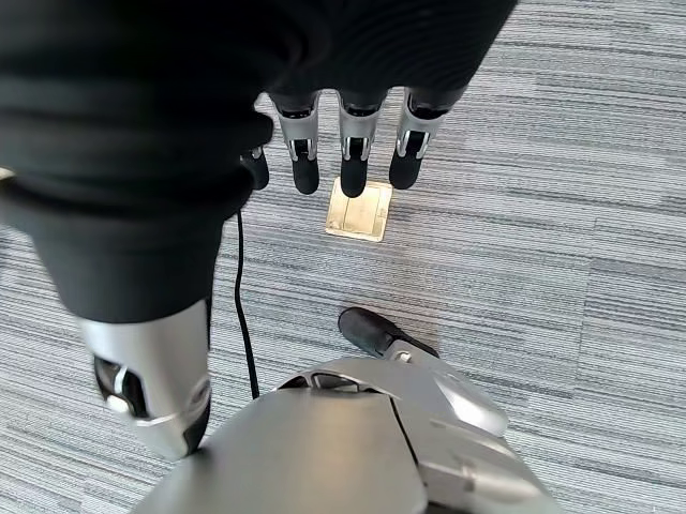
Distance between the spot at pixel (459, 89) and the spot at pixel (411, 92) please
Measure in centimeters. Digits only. 3.2
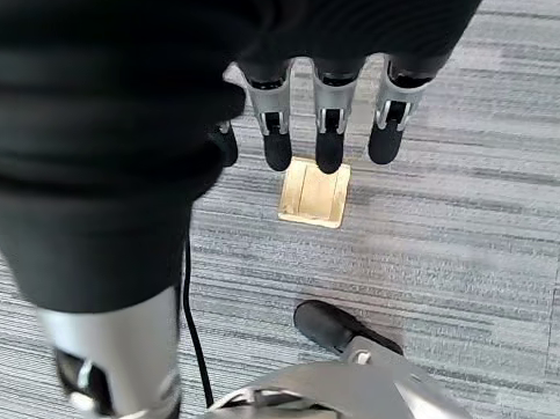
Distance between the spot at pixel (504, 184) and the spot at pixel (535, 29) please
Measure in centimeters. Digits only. 24.4
